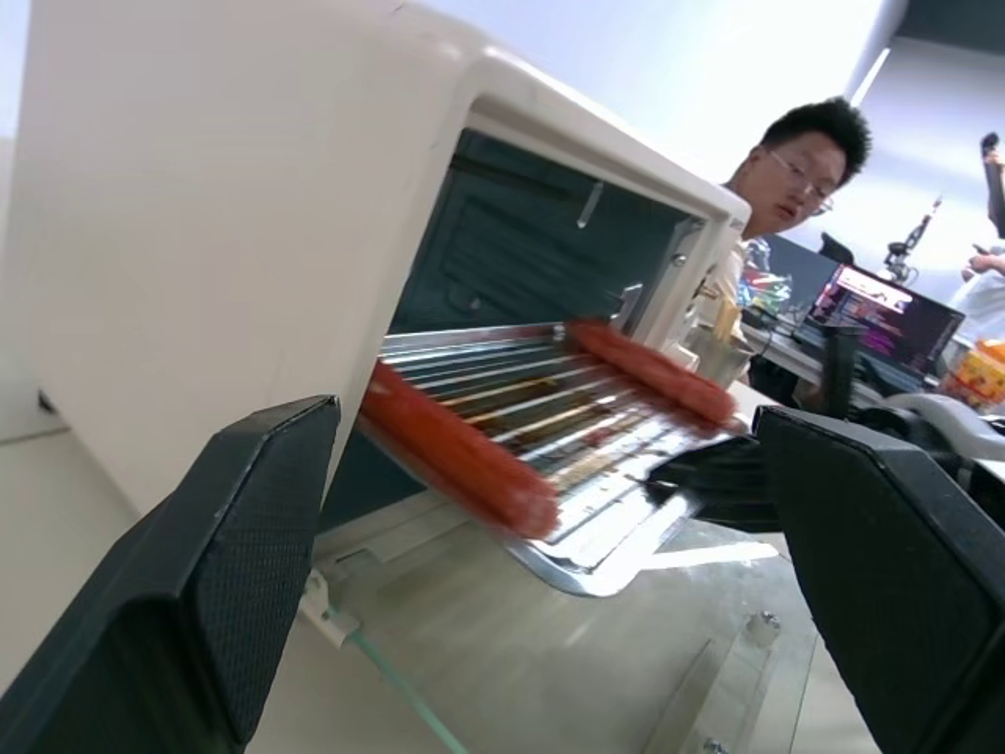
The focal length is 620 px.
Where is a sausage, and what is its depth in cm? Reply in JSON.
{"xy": [462, 462], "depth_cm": 19.0}
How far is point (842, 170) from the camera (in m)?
0.960
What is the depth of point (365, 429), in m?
0.203
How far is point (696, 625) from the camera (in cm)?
33.2
